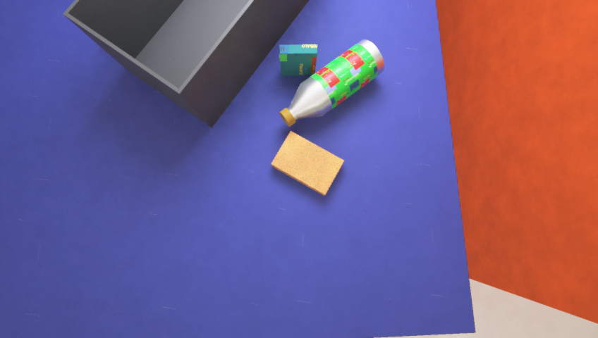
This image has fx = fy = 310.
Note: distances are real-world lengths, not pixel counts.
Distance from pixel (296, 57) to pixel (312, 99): 3.0 inches
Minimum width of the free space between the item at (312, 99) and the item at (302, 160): 0.3 inches
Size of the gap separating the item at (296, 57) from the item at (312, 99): 0.4 inches
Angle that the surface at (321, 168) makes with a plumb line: 90 degrees
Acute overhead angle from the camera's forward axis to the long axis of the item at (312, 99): 49 degrees
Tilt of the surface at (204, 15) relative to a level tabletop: 0 degrees
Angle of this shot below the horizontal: 81 degrees
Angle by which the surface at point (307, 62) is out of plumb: 0 degrees
